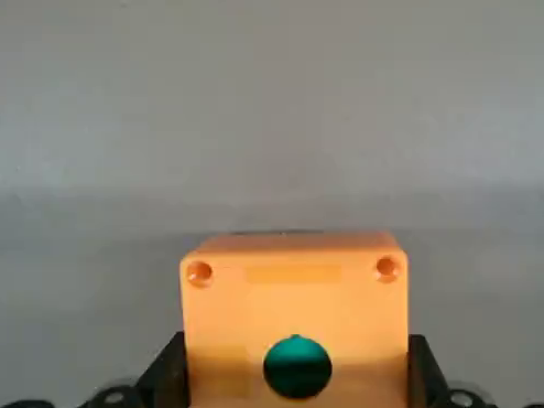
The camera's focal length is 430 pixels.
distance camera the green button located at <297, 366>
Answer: 14 centimeters
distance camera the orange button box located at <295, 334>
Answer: 13 centimeters
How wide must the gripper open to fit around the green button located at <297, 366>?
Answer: 2 centimeters
